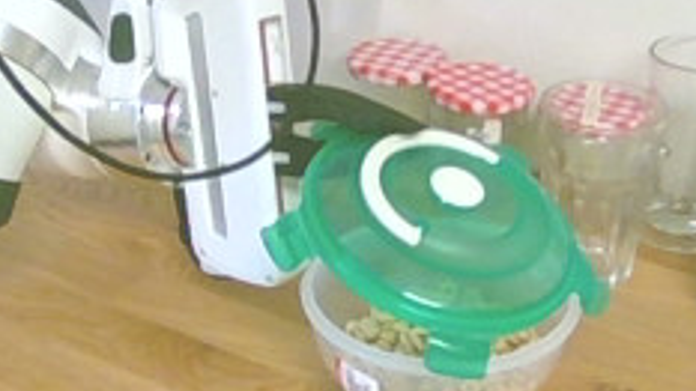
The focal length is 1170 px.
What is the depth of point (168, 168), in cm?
75.2
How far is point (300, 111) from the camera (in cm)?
68.9
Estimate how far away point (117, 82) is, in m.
0.73
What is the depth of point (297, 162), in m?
0.70
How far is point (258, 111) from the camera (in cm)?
70.1
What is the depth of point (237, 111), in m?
0.71
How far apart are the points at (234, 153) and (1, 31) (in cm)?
15.7
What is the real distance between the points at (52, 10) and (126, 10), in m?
0.05
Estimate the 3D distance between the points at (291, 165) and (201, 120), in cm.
6.9
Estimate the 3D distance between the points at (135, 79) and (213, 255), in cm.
12.4
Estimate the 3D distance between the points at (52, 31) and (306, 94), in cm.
16.7
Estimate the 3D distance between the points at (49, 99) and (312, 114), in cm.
17.6
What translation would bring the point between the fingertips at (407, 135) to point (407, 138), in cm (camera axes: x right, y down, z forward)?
0.0, 0.2, 0.1
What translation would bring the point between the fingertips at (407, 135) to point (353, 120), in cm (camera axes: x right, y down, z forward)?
-3.1, -0.9, 0.5
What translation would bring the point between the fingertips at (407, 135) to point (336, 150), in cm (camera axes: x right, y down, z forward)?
-4.1, 0.7, 1.9
